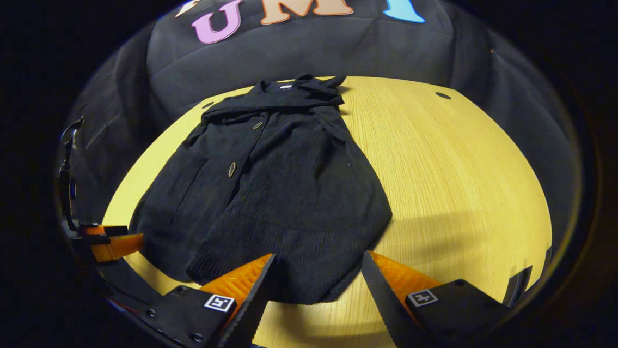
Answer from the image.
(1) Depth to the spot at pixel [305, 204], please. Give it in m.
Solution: Approx. 0.167 m
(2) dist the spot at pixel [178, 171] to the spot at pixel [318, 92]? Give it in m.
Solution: Approx. 0.292 m
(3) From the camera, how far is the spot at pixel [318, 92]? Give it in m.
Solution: Approx. 0.314 m
